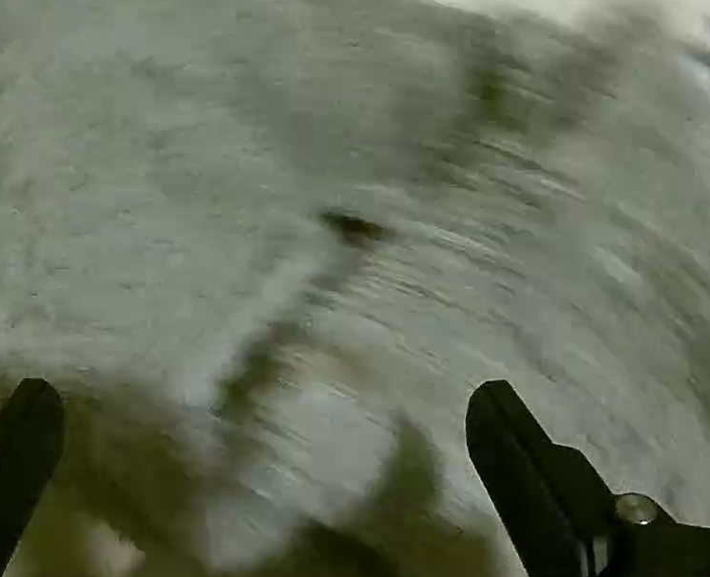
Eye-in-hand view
Along the camera's viewing axis, the point at x=124, y=162 is 12 cm out.
Of the point at x=585, y=528 and the point at x=465, y=118, the one in front from the camera's view is the point at x=585, y=528.
Depth-wise, of the point at x=671, y=288 and the point at x=542, y=492, the nearer is the point at x=542, y=492.
From the camera's viewpoint, the farther of the point at x=107, y=278 and the point at x=48, y=425 is the point at x=107, y=278.
The point at x=585, y=528 and the point at x=48, y=425 sit about 9 cm from each other.
